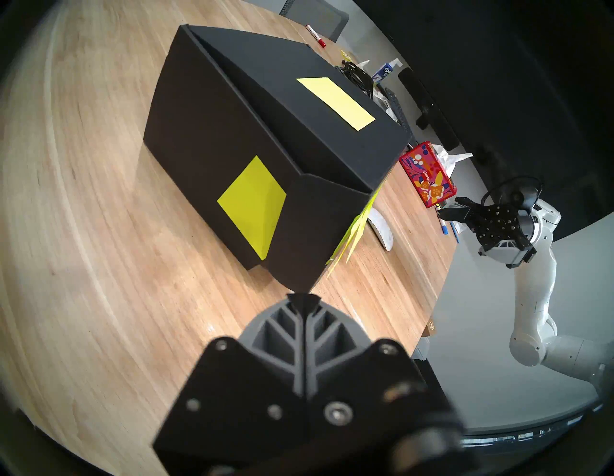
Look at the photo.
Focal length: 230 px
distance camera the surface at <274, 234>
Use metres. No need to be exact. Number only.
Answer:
0.21
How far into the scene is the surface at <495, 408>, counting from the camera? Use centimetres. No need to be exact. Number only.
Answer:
140
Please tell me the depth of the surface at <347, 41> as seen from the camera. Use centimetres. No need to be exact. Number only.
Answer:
126
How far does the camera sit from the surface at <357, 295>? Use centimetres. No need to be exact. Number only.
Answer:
41
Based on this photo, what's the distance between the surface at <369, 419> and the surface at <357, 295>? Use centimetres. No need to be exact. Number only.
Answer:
37
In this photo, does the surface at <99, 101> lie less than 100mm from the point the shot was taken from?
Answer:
No
